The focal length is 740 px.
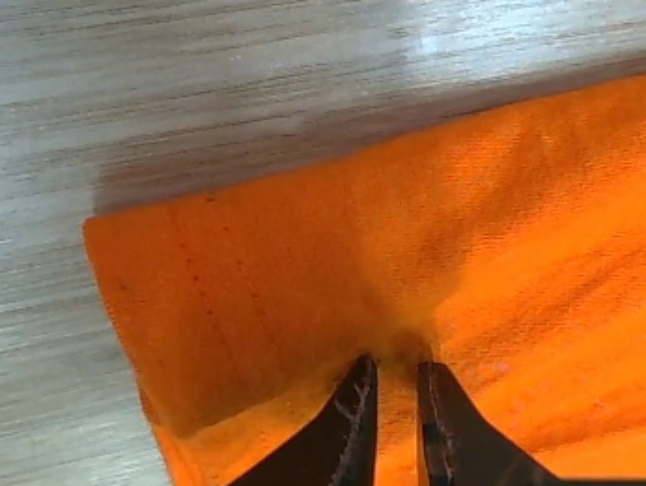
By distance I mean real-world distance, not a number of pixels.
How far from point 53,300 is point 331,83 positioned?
59 mm

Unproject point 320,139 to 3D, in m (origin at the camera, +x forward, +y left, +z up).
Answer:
(0.120, 0.000, 0.017)

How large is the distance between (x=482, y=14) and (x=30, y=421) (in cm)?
10.9

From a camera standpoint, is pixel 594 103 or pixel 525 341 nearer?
pixel 594 103

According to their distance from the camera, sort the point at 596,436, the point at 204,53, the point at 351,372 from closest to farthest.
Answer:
the point at 204,53 → the point at 351,372 → the point at 596,436

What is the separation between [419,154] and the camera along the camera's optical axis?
0.409ft

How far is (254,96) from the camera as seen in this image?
4.52 inches

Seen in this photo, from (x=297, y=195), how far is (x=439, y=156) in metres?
0.025

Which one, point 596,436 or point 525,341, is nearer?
point 525,341

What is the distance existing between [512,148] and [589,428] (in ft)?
0.278

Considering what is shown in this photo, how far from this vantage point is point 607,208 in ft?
0.445

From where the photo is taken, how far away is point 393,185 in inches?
5.02

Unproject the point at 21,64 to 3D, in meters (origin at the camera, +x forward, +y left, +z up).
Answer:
(0.107, 0.041, 0.024)

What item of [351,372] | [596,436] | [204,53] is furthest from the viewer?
[596,436]

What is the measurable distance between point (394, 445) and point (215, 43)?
0.099m

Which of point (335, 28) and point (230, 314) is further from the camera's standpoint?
point (230, 314)

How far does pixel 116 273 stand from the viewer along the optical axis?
0.127m

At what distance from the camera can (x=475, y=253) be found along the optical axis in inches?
5.34

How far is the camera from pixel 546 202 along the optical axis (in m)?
0.132

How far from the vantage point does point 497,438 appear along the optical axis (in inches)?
3.76

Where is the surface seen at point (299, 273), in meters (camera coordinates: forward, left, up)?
(0.134, 0.004, -0.006)

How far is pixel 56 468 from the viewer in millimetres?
151

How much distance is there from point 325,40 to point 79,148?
4.0cm
